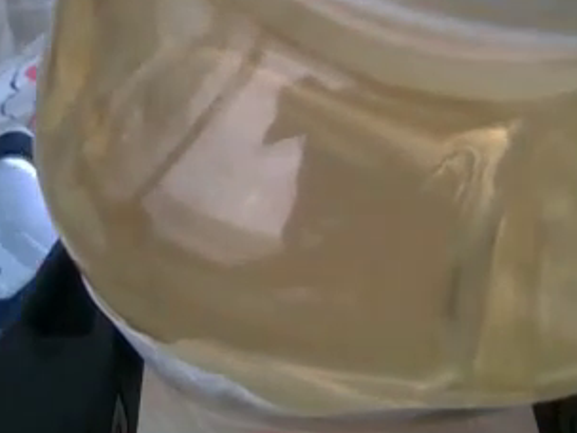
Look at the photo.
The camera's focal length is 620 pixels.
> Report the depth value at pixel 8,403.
73 mm
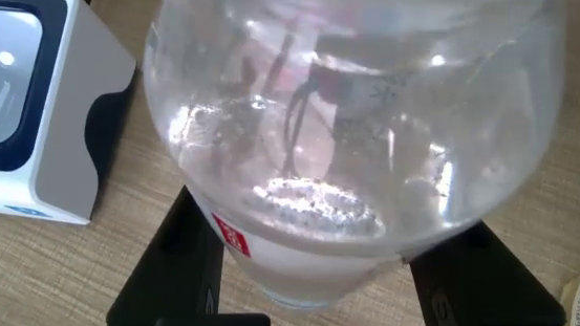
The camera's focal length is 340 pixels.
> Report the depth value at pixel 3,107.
141 mm
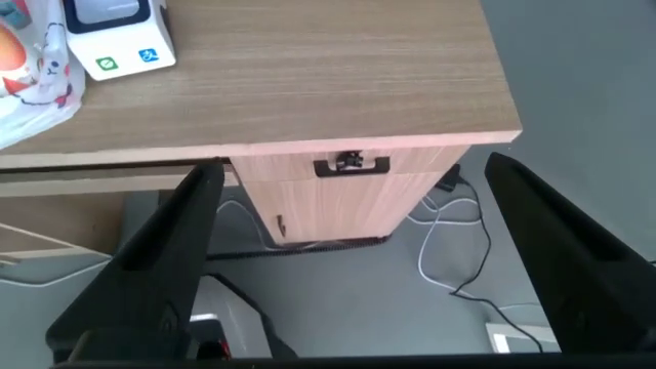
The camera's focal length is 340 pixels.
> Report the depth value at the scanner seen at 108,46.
348 mm
